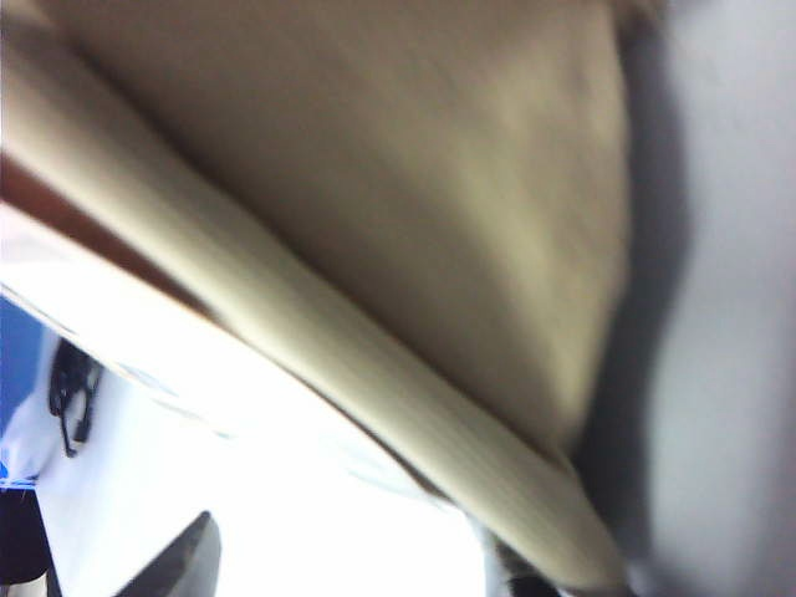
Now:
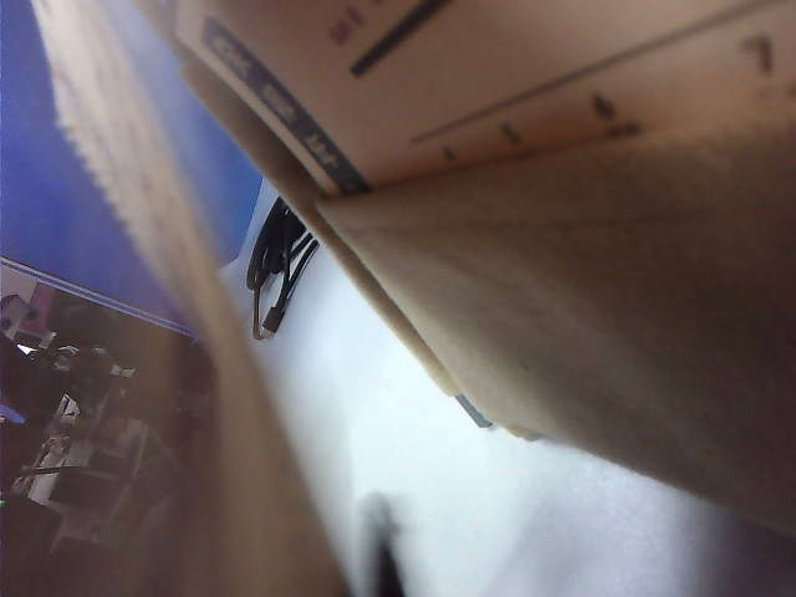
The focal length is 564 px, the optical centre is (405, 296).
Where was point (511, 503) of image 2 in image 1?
[258, 452]
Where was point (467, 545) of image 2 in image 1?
[240, 495]
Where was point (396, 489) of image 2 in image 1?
[197, 496]
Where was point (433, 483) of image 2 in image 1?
[217, 474]
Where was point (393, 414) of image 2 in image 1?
[188, 449]
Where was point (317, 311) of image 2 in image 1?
[122, 411]
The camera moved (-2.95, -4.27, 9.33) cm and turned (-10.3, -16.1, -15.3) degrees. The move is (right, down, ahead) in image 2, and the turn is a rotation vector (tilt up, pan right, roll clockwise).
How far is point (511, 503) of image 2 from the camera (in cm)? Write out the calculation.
Same point in image 1: (258, 452)
Lens distortion: small
With the camera's turn undone = (258, 452) rotated by (10.3, 16.1, 15.3) degrees = (400, 323)
Disparity in y = 323 - 503 = -180 px
Pixels from centre = 323 - 296 = 27 px
Depth = (focal length · move down - pixels from centre · move ahead) / disparity = (564 · (-4.27) - 27 · 9.33) / (-180) = (-2408.28 - 251.91) / (-180) = -2660.19 / (-180) = 14.8 cm
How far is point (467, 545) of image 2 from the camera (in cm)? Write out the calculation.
Same point in image 1: (240, 495)
Lens distortion: small
With the camera's turn undone = (240, 495) rotated by (10.3, 16.1, 15.3) degrees = (375, 355)
Disparity in y = 355 - 545 = -190 px
Pixels from centre = 355 - 296 = 59 px
Depth = (focal length · move down - pixels from centre · move ahead) / disparity = (564 · (-4.27) - 59 · 9.33) / (-190) = (-2408.28 - 550.47) / (-190) = -2958.75 / (-190) = 15.6 cm
